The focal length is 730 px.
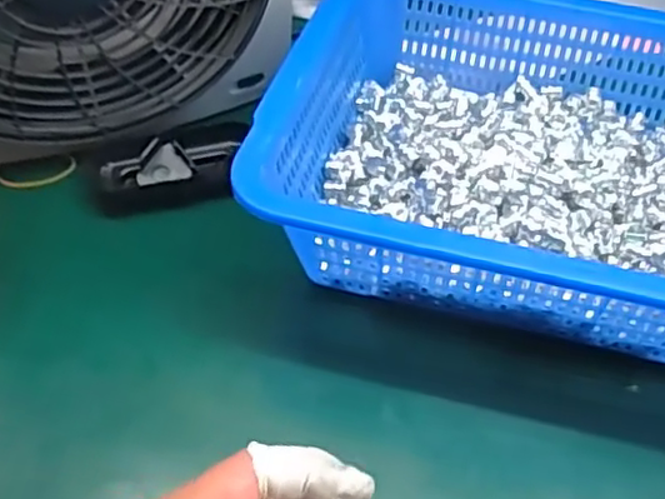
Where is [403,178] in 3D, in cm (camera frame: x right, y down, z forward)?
(4.6, -4.6, 47.1)

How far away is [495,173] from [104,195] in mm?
267

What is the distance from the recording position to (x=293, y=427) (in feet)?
1.384

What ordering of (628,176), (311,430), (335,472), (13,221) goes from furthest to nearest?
(13,221) > (628,176) > (311,430) > (335,472)

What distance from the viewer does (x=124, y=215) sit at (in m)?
0.523

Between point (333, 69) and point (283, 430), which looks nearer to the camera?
point (283, 430)

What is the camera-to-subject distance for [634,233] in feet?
1.457

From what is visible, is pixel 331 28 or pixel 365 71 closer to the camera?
pixel 331 28

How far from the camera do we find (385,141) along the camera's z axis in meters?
0.495

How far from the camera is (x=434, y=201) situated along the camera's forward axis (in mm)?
442

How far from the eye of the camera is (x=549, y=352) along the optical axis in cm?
47.5

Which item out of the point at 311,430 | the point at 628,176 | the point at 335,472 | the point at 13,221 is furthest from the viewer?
the point at 13,221

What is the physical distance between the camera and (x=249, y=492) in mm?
276

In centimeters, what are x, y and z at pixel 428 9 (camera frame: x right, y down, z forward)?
(7.2, -18.1, 54.1)

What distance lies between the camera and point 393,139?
49.2 centimetres

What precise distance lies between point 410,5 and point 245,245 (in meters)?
0.220

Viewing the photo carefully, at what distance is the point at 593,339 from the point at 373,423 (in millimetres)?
138

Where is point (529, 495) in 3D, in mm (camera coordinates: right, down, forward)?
(104, 129, 385)

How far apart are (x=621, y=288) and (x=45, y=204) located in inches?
15.27

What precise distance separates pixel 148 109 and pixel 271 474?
13.49 inches

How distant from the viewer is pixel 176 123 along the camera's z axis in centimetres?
55.6

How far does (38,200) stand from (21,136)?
4.5cm
